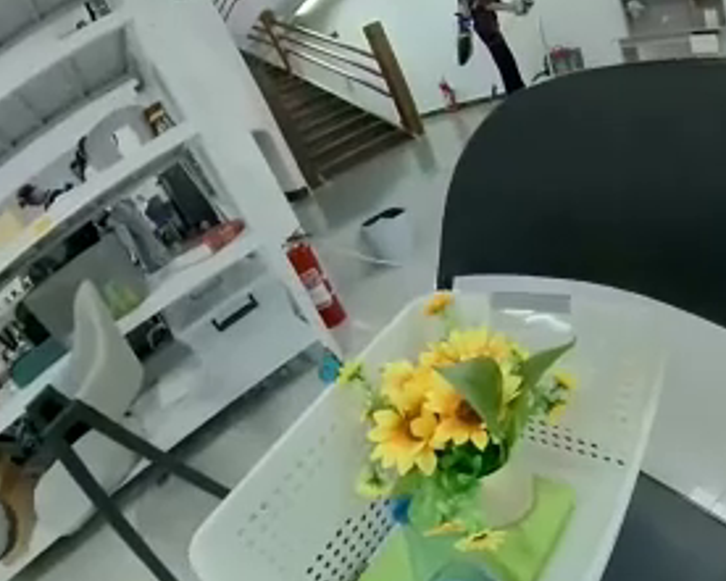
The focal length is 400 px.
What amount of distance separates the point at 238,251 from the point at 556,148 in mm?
1178

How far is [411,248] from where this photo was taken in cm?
219.6

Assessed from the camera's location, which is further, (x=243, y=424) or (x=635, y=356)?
(x=243, y=424)

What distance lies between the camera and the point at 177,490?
4.210 ft

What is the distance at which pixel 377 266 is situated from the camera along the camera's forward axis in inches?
89.35

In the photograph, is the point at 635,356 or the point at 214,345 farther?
the point at 214,345

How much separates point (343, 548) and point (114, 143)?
55.36 inches

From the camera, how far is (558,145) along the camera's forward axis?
0.336m

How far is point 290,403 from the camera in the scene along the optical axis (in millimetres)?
1466

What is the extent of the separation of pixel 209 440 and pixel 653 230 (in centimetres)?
160.0

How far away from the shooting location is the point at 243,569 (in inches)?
10.16

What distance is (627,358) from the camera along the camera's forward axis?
0.298 metres

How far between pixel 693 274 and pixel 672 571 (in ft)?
0.890

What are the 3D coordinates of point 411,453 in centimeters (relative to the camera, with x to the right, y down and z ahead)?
(4.0, 13.1, 30.2)

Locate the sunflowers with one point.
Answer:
(453, 403)

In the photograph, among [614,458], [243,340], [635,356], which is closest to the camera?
[635,356]

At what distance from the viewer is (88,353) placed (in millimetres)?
930

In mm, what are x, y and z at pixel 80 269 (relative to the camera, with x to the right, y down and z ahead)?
(-885, -106, 1127)
